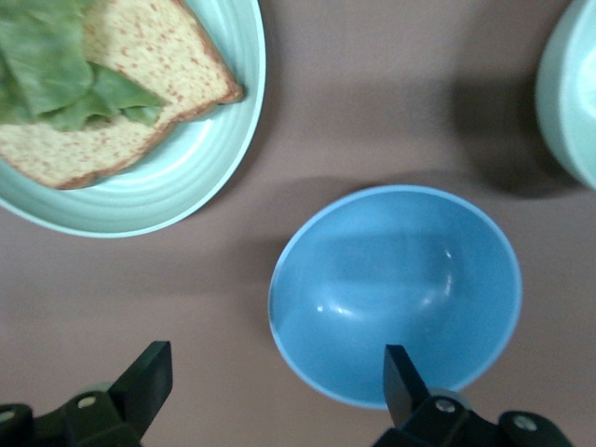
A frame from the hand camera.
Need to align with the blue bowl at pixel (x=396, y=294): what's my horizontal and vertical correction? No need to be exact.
7 cm to the right, 1 cm up.

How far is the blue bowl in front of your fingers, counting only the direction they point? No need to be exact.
8 cm.

